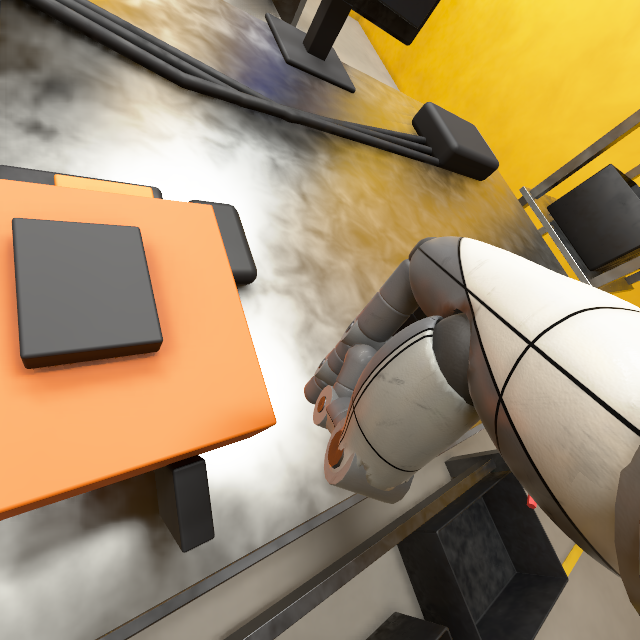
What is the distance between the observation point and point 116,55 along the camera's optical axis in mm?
489

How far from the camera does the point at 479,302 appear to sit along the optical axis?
3.14 inches

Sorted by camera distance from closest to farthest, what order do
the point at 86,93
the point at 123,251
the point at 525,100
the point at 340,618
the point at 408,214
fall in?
the point at 123,251
the point at 86,93
the point at 408,214
the point at 340,618
the point at 525,100

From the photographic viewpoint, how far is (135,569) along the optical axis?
251 mm

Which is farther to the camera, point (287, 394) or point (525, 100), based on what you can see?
point (525, 100)

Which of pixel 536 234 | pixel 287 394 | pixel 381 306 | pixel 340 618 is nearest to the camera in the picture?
pixel 381 306

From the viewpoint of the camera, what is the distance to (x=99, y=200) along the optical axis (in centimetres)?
21.8

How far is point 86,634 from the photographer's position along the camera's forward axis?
22.4 cm

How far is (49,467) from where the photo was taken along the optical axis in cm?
14.8

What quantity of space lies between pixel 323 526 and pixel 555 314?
1.261 m

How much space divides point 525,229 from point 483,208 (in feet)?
0.826

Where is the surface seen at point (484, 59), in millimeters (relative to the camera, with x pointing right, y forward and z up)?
(1478, 2976, 2341)

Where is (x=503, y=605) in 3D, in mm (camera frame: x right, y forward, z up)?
(711, 1283, -1106)

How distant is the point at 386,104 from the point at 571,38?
2679 mm

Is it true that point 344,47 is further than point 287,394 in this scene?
Yes

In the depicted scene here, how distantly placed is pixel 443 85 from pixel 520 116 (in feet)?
3.031

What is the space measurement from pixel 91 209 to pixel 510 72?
375.5cm

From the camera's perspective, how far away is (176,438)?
0.179 m

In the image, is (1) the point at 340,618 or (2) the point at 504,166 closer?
(1) the point at 340,618

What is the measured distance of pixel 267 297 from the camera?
0.433 m

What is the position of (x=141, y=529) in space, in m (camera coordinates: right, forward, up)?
(-0.142, 0.263, -0.166)

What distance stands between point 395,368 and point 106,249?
0.602 feet

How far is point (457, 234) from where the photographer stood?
2.756 ft
